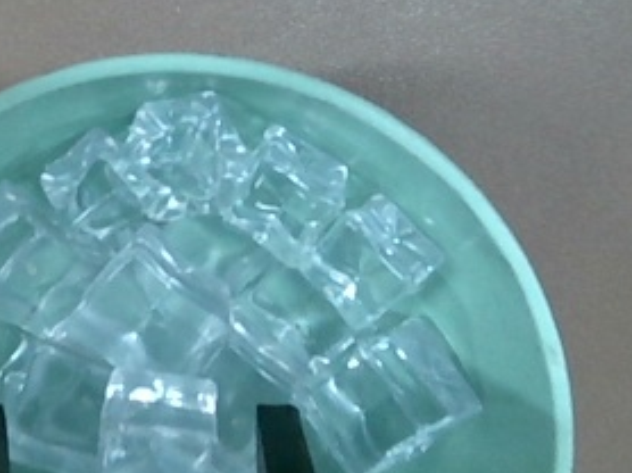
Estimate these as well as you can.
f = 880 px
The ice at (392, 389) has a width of three centimetres.
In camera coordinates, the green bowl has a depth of sixteen centimetres.
